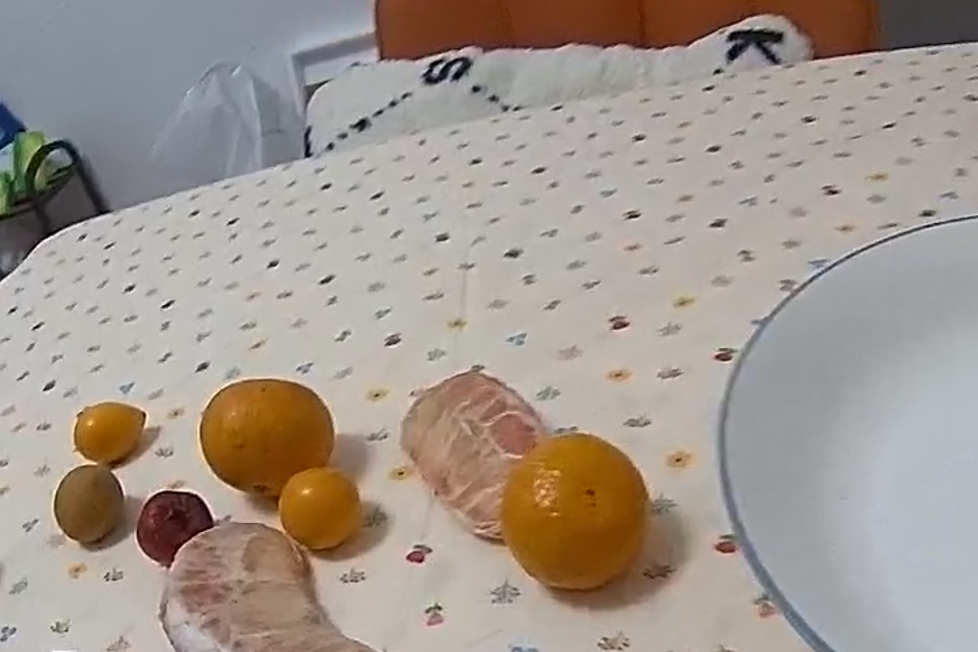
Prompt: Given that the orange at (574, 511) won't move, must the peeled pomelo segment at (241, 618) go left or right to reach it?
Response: right

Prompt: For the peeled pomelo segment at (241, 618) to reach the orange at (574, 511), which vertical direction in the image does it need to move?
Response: up

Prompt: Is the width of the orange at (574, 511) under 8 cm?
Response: Yep

